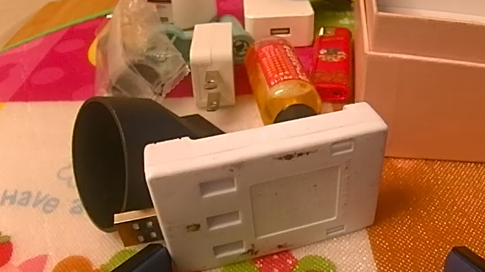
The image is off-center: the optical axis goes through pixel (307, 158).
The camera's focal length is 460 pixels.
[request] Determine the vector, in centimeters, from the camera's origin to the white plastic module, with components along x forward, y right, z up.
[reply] (14.3, -1.2, -1.4)
